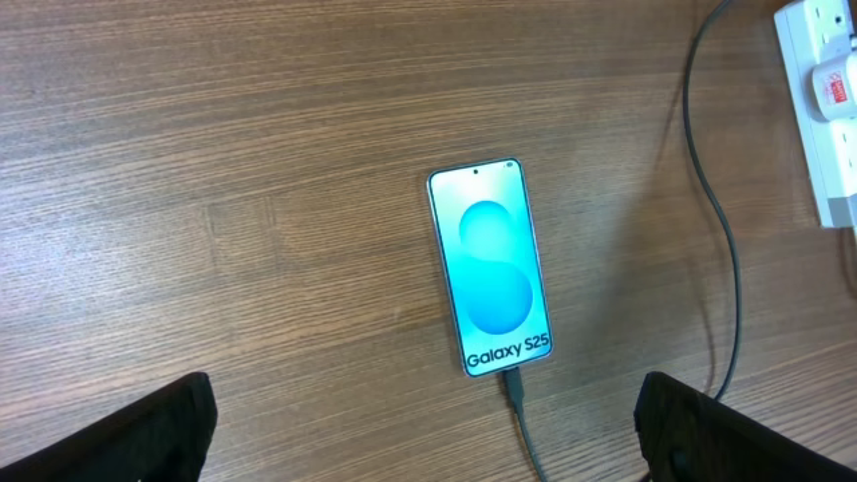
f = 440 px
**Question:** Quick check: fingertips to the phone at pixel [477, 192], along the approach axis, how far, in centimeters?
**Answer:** Something like 21.4 cm.

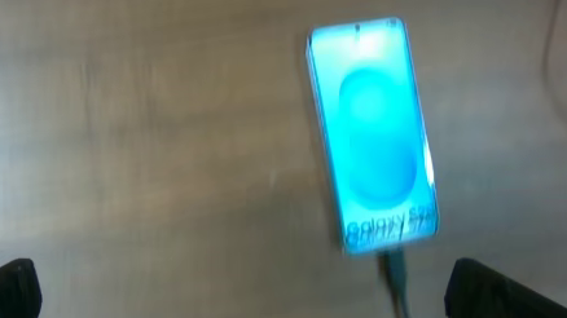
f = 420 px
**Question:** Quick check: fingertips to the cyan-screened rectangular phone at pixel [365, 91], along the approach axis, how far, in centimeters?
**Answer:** Something like 19.1 cm.

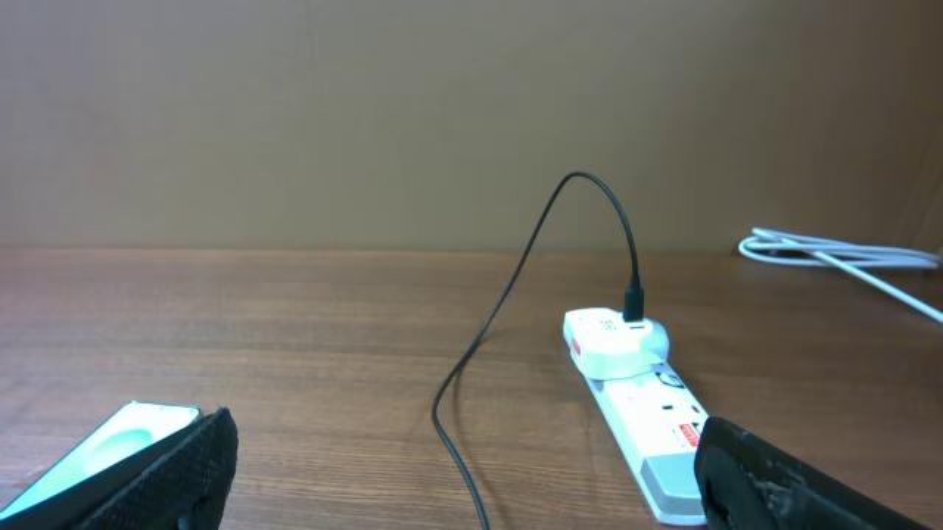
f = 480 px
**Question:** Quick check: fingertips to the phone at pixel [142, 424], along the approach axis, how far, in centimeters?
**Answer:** Something like 19.6 cm.

